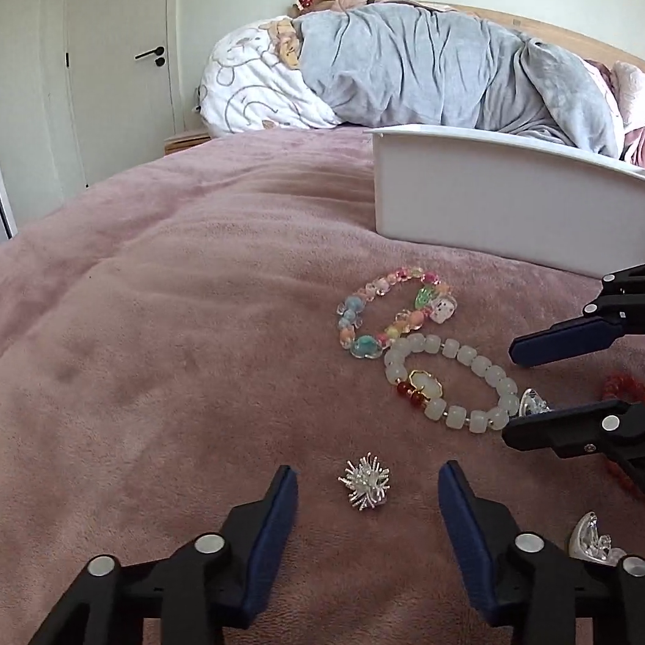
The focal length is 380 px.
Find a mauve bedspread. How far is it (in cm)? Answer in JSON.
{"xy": [123, 377], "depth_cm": 15.8}
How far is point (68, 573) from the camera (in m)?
0.091
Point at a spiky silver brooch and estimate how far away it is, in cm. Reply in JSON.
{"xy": [367, 479], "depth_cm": 13.8}
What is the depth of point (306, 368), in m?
0.174
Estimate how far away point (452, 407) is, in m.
0.169
